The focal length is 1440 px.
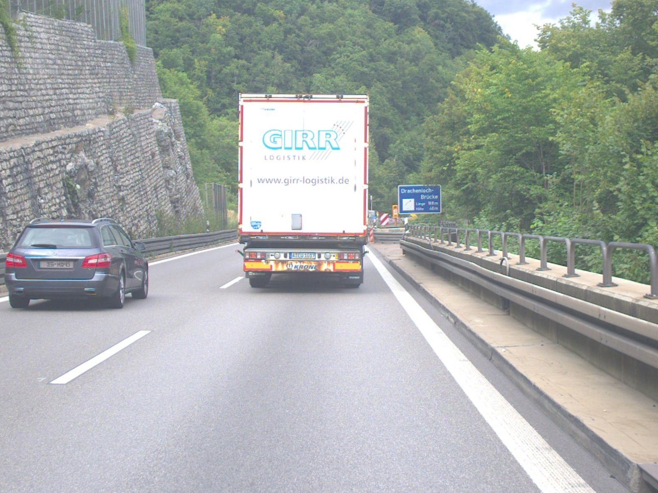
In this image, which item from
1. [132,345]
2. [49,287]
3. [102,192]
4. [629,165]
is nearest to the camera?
[132,345]

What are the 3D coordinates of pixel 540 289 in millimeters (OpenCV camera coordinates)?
(2348, 476, 16061)

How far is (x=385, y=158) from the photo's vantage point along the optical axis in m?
27.4

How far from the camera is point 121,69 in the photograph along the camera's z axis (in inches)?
2376

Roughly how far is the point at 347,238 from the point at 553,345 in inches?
492

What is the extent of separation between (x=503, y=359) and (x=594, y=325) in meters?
2.53

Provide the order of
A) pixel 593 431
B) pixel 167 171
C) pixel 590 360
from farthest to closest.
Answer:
pixel 167 171 > pixel 590 360 > pixel 593 431

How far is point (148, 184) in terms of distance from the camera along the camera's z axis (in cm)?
5579

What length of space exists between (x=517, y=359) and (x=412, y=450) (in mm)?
4855

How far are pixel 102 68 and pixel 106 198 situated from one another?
11.2 meters

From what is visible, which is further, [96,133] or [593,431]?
[96,133]

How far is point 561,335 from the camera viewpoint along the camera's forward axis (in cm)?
1588

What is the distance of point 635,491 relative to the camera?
8050 millimetres

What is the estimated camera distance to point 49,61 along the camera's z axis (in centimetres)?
4507

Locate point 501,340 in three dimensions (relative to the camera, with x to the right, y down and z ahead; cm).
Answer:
(193, 105, 1618)

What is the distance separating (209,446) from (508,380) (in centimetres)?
465

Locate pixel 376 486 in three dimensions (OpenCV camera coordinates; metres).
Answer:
(0.27, 1.36, 8.22)

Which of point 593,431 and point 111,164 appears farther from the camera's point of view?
point 111,164

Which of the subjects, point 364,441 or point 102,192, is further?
point 102,192

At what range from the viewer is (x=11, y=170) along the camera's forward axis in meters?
33.4

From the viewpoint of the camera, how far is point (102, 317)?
69.3 ft

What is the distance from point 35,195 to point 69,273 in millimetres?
14072

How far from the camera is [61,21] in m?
48.7
